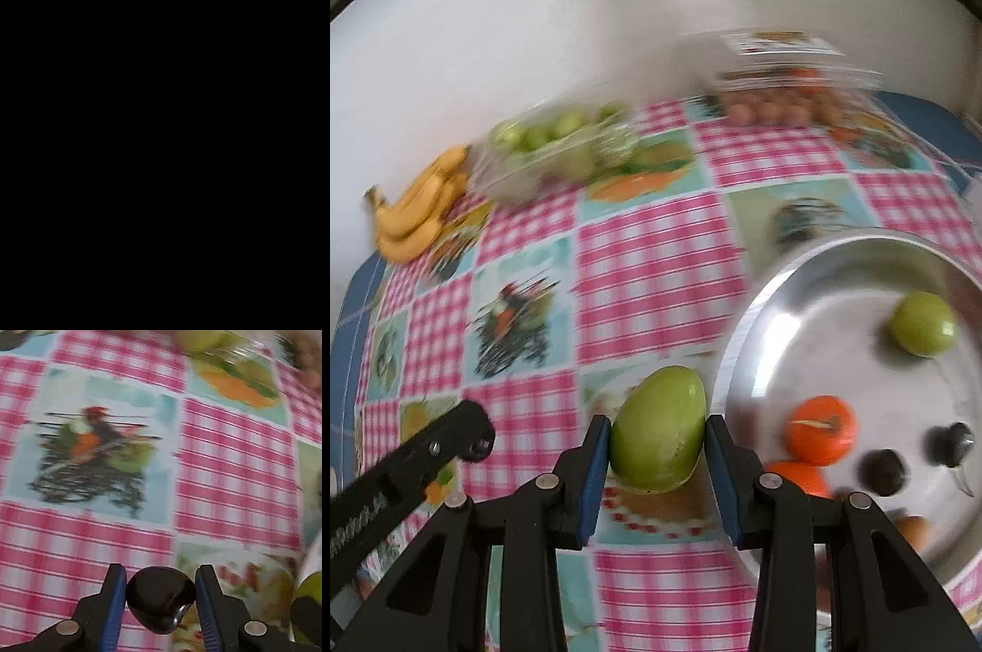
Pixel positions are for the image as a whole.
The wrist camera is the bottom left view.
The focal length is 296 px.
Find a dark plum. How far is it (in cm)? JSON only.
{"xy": [159, 597], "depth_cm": 11.6}
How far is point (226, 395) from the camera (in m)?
0.273
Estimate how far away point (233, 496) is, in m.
0.237
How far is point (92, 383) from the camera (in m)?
0.231
